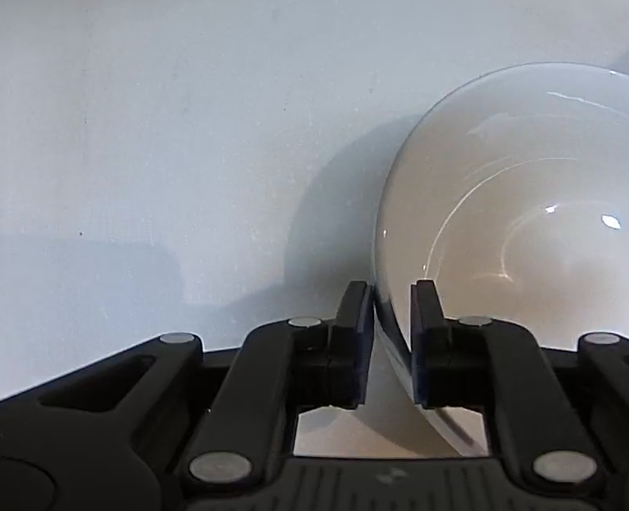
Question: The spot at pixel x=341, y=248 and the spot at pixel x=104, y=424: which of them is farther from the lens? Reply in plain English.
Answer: I think the spot at pixel x=341, y=248.

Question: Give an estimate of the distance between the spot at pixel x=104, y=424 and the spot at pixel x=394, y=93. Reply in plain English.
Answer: Best guess: 9.6 inches.

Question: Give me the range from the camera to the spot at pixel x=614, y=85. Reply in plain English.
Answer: It's 7.2 inches away.

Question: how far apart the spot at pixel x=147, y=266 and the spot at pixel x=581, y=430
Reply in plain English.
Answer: Roughly 8.3 inches in a straight line.

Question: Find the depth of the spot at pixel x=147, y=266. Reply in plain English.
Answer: About 9.8 inches from the camera.

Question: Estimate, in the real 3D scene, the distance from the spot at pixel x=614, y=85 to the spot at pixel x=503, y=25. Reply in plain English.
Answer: 5.7 inches or so.

